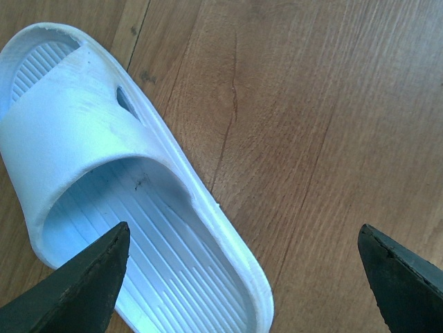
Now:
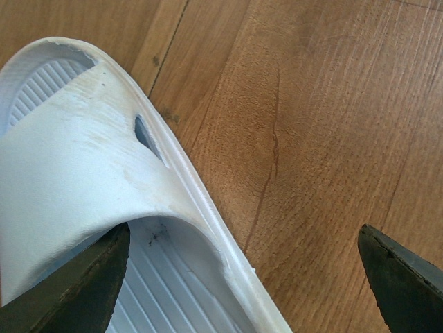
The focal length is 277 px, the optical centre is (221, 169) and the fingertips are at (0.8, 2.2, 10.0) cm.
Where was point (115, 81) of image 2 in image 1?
[98, 59]
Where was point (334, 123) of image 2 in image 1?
[281, 76]
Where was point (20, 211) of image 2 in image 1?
[34, 159]
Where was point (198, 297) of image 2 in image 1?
[175, 223]
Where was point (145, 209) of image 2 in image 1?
[126, 152]
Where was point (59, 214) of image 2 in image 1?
[65, 158]
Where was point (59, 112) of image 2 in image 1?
[56, 85]
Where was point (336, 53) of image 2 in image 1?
[282, 18]
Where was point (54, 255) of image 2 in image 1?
[64, 185]
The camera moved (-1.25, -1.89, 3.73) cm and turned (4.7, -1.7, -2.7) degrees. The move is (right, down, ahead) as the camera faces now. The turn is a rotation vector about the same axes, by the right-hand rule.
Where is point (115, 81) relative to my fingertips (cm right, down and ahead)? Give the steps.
Match in image 1: (98, 59)
Lens distortion: too large to triangulate
Depth by eye ~ 12.8 cm
Right of the camera = (x - centre x) * depth / focal length = (115 - 221) * 12.8 / 277 = -4.9 cm
Down from the camera = (y - centre y) * depth / focal length = (81 - 169) * 12.8 / 277 = -4.1 cm
From the fingertips = (right, down, depth) - fingertips = (-4.9, -4.1, 12.8) - (0.8, 2.2, 10.0) = (-5.7, -6.3, 2.8) cm
Between the fingers? no
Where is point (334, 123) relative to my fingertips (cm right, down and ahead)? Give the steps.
Match in image 1: (281, 76)
Lens distortion: small
With the camera's turn undone = (281, 76) rotated by (-4.7, 1.7, 2.7) degrees = (292, 103)
Parallax in x = 292 - 334 = -42 px
Pixels from centre = 292 - 221 = 71 px
Depth = (focal length * move right - pixels from centre * move ahead) / parallax = (277 * (-1.25) - 71 * 3.73) / (-42) = (-346.25 - 264.83) / (-42) = -611.08 / (-42) = 14.5 cm
Right of the camera = (x - centre x) * depth / focal length = (334 - 221) * 14.5 / 277 = 5.9 cm
Down from the camera = (y - centre y) * depth / focal length = (123 - 169) * 14.5 / 277 = -2.4 cm
From the fingertips = (right, down, depth) - fingertips = (5.9, -2.4, 14.5) - (0.8, 2.2, 10.0) = (5.1, -4.6, 4.5) cm
Between the fingers? no
